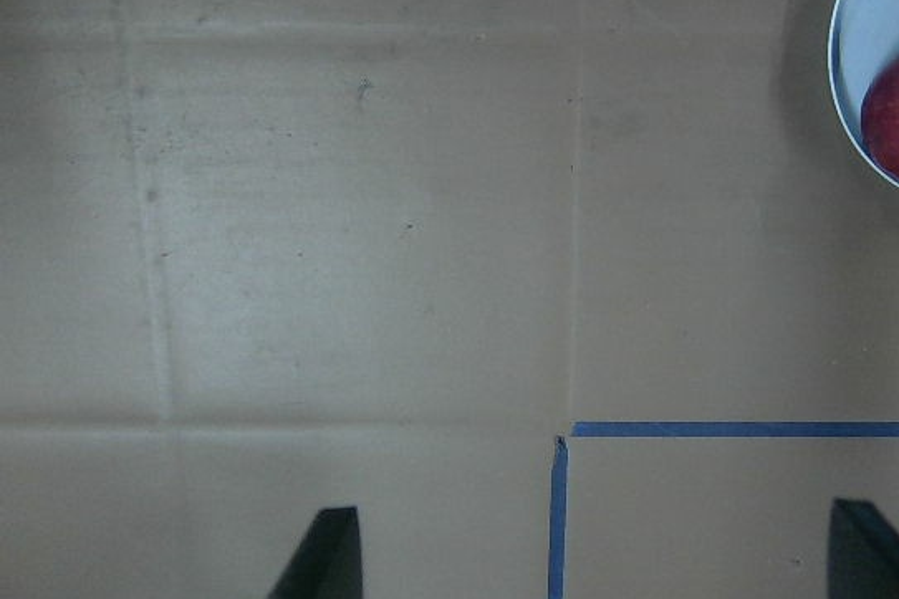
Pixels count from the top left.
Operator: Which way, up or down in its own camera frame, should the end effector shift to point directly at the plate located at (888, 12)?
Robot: up
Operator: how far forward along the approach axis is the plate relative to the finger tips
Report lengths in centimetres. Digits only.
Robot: 28.2
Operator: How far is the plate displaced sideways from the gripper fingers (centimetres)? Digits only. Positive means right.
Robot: 18.1
